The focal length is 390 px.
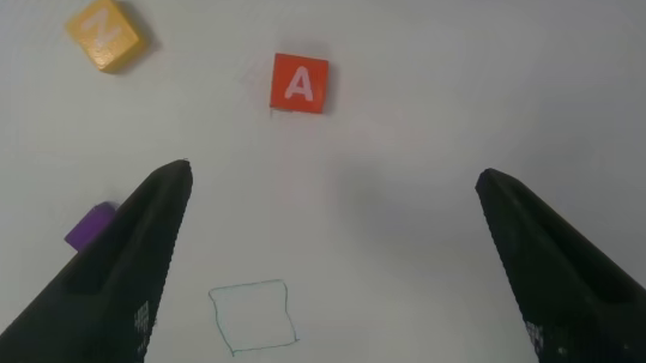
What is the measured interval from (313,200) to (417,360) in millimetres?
135

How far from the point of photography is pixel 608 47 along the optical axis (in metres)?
0.242

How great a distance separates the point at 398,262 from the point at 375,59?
128 mm

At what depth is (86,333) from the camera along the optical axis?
66 millimetres

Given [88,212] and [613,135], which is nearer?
[88,212]

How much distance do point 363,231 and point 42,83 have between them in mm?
213

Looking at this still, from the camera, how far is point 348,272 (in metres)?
0.254

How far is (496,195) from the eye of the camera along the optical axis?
117 millimetres

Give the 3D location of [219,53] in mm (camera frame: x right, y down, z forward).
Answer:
(-60, -75, 227)

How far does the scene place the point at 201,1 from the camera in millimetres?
221

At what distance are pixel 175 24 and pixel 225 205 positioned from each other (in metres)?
0.110

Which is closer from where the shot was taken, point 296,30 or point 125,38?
point 125,38

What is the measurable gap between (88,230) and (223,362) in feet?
0.407

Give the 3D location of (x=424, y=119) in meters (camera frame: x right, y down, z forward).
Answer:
(0.062, -0.038, 0.241)

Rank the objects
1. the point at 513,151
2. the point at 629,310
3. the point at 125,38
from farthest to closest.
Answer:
the point at 513,151 → the point at 125,38 → the point at 629,310

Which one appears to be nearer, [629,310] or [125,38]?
[629,310]

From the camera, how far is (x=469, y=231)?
10.06 inches

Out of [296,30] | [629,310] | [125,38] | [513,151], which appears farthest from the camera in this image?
[513,151]

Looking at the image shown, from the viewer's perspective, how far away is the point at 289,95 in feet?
0.717

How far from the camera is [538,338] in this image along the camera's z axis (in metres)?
0.095

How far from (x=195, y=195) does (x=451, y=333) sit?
0.637 ft

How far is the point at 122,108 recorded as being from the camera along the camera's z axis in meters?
0.227

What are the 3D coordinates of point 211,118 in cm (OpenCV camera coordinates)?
(-6.7, -3.8, 23.2)
